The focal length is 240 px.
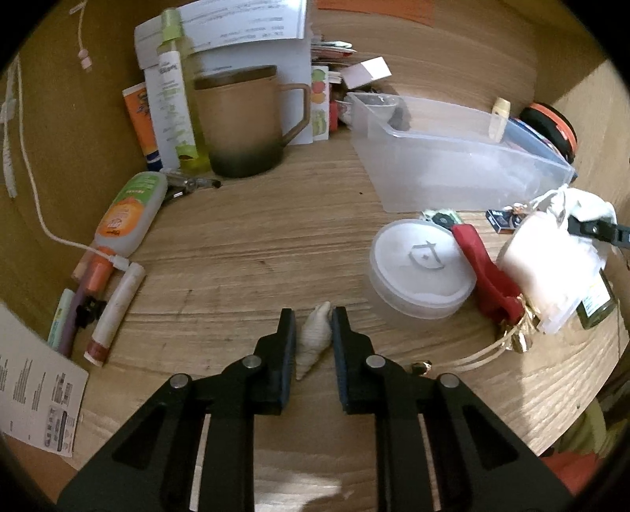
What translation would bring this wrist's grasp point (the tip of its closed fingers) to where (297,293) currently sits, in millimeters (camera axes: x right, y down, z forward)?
(-10, -11, 14)

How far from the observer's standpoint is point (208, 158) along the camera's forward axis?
0.812ft

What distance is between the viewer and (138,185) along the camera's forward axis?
192 millimetres

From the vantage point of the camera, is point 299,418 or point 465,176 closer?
point 299,418

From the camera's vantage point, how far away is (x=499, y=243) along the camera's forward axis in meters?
0.169

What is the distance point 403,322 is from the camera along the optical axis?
0.398 ft

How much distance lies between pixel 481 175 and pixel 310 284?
0.169 m

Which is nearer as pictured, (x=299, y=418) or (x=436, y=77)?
(x=299, y=418)

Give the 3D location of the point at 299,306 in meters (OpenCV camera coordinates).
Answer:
(-0.009, 0.030, 0.138)

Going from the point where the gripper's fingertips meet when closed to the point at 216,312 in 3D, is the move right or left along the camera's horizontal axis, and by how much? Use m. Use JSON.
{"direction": "left", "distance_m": 0.059}

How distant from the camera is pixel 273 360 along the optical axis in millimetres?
81

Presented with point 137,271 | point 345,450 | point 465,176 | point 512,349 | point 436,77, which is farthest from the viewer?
point 436,77

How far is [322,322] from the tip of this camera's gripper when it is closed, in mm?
12

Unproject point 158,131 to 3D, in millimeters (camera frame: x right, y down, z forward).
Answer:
(-199, -156, 231)

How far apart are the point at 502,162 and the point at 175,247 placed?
28.5 centimetres

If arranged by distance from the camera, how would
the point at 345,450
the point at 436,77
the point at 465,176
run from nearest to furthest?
the point at 345,450 → the point at 465,176 → the point at 436,77

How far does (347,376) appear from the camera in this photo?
73mm

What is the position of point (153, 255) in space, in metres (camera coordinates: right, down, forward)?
(-0.134, 0.001, 0.169)

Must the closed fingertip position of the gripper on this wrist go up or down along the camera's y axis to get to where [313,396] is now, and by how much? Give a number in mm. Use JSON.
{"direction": "down", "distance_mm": 34}

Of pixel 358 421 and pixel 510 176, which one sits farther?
pixel 510 176

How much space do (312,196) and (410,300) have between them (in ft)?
0.453

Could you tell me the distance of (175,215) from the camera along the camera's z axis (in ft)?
0.667

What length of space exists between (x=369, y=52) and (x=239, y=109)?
0.280m

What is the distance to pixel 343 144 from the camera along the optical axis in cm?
29.7

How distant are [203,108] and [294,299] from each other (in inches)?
7.68

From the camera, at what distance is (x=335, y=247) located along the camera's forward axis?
170mm

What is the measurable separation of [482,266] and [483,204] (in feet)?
0.436
